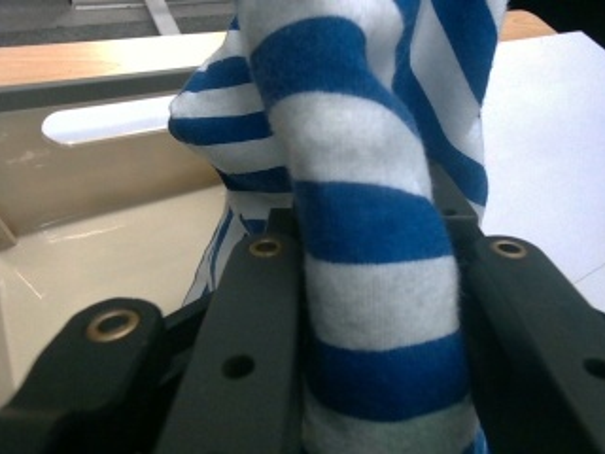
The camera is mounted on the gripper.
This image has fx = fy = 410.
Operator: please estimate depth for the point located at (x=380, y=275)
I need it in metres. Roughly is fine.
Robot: 0.06
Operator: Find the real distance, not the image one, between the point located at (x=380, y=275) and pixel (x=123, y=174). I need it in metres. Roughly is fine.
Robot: 0.24
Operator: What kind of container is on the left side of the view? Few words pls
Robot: a beige plastic tray or bin with a handle slot
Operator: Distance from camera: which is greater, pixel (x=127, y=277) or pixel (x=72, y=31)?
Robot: pixel (x=72, y=31)
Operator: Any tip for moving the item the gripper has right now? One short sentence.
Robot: Keep the jaws closed on the fabric and lift it clear so loose folds don't snag on the bin edge.
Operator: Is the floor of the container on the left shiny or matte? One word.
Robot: shiny
